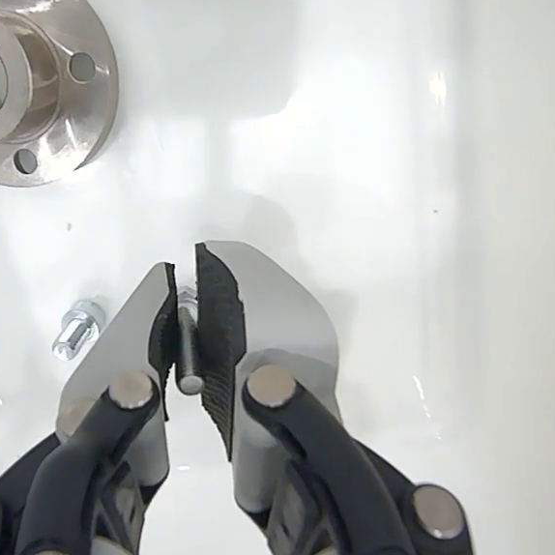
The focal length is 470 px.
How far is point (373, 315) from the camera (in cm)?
14.8
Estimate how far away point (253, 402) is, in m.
0.084
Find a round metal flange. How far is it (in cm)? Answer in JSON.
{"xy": [11, 63], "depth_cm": 10.1}
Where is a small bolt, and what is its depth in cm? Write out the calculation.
Position in the image: (83, 322)
Edges: (53, 352), (99, 307)
Apparent span = √((99 − 53)² + (352 − 307)²) = 64 px
Actual span ≈ 2.0 cm
Depth = focal length × actual span / apparent span = 470 × 2.0 / 64 = 14.7 cm
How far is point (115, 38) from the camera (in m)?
0.121
